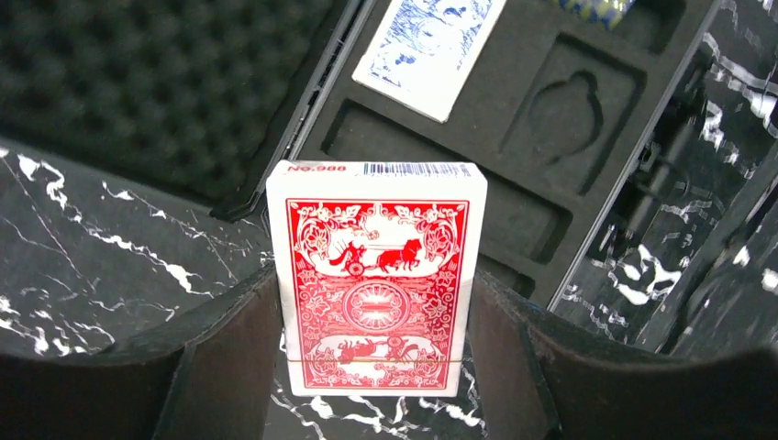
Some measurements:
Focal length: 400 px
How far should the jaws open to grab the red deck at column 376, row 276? 6.2 cm
